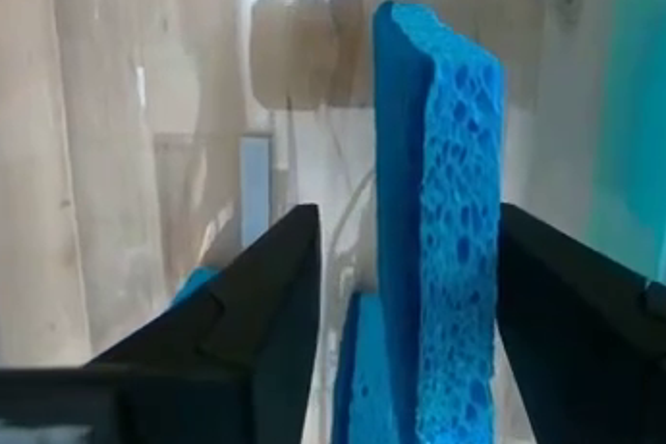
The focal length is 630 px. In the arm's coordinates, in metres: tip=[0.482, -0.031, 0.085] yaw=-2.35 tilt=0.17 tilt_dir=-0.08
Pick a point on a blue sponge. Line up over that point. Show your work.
Blue sponge: at (441, 232)
Going straight down, the gripper lands at: (419, 237)
Error right in the picture ≈ 0.003 m
Error up in the picture ≈ 0.010 m
Picture right, in the arm's axes = (cos(yaw), sin(yaw)) = (cos(-2.35), sin(-2.35)) = (-0.703, -0.711)
Picture up, in the arm's axes = (-sin(yaw), cos(yaw)) = (0.711, -0.703)
Move = error right × picture right + error up × picture up = 0.003 × (-0.703, -0.711) + 0.010 × (0.711, -0.703) = (0.005, -0.009) m
Target = tip + move = (0.482, -0.031) + (0.005, -0.009) = (0.487, -0.040) m
Distance to move = √(0.005² + (-0.009)²) = 0.010 m
Lined up to begin with (within 0.02 m)? 0.010 < 0.02, so yes
